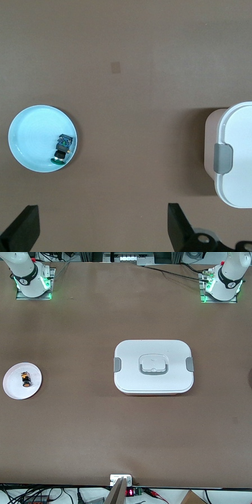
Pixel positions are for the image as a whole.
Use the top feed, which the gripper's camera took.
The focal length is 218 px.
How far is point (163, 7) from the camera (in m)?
0.56
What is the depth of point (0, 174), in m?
0.61
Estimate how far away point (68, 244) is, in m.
0.65
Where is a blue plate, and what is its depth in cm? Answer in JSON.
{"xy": [30, 133], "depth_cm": 59.7}
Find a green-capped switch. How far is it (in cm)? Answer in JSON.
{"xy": [63, 147], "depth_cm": 57.5}
